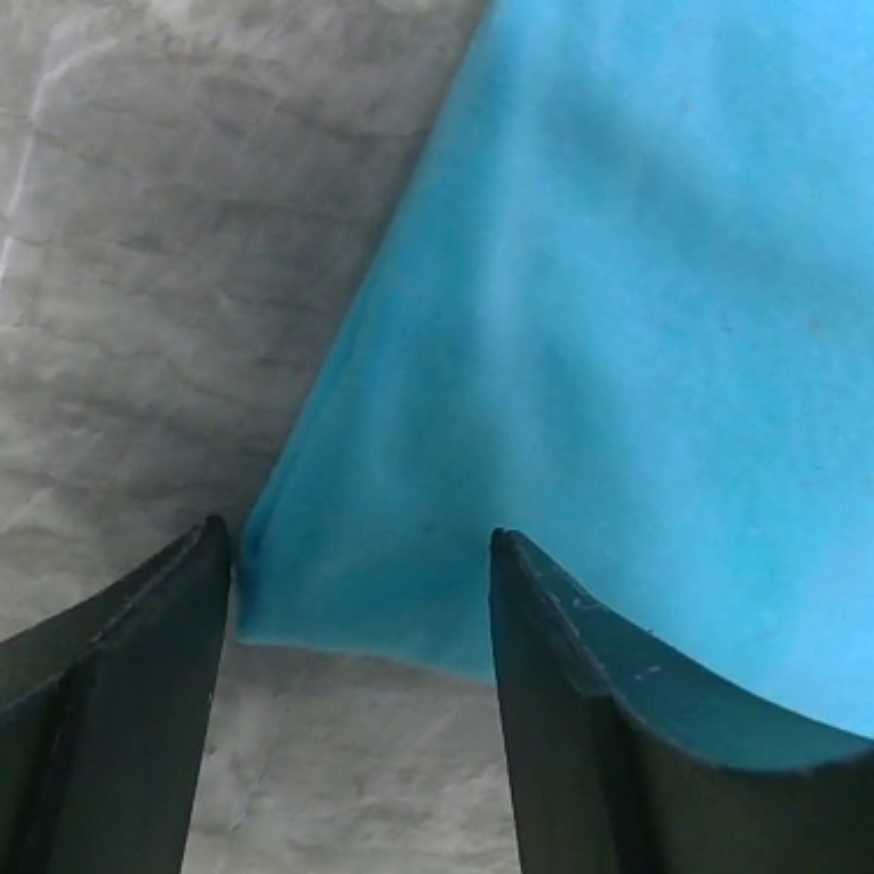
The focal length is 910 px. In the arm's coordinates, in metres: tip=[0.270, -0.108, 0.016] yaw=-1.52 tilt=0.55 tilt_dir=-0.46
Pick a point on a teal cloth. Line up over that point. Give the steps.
Teal cloth: pixel (749, 303)
Spot straight below the gripper: (349, 533)
Error right in the picture ≈ 0.067 m
Error up in the picture ≈ 0.037 m
Picture right, in the arm's axes = (cos(yaw), sin(yaw)) = (cos(-1.52), sin(-1.52)) = (0.051, -0.999)
Picture up, in the arm's axes = (-sin(yaw), cos(yaw)) = (0.999, 0.051)
Move = error right * picture right + error up * picture up = 0.067 * (0.051, -0.999) + 0.037 * (0.999, 0.051) = (0.040, -0.065) m
New position = tip + move = (0.270, -0.108) + (0.040, -0.065) = (0.310, -0.173) m
Length of the move = sqrt(0.040^2 + (-0.065)^2) = 0.076 m
Already lined up (within 0.02 m)? 0.076 >= 0.02, so no
